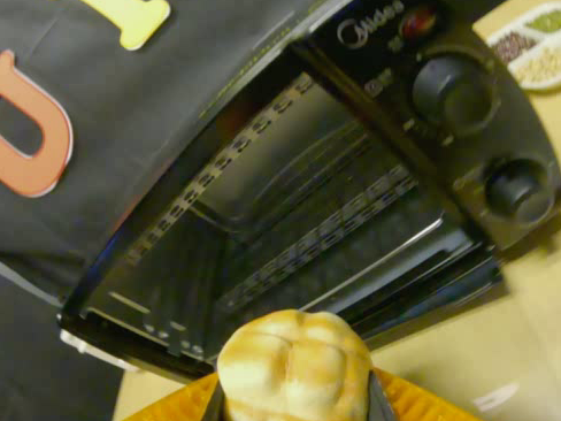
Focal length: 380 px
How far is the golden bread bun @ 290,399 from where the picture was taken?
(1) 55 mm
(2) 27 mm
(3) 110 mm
3
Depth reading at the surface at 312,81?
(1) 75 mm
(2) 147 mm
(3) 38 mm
2
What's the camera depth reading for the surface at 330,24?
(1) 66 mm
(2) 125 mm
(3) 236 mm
2
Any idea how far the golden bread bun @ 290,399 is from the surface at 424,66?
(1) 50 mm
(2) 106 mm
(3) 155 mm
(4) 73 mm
3
